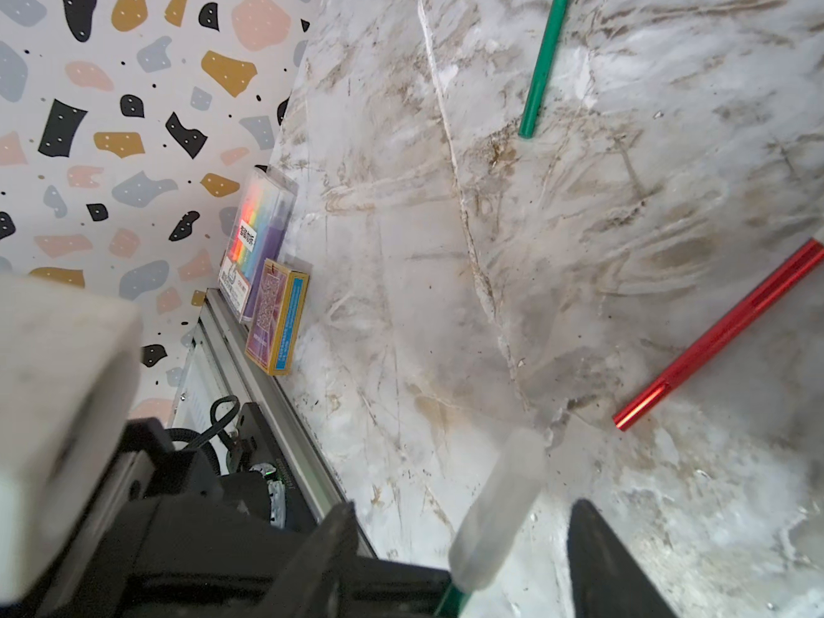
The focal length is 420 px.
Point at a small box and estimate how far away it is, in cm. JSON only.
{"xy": [282, 284], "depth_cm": 37.6}
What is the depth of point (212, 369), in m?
0.501
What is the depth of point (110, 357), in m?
0.061
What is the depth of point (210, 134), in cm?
49.2
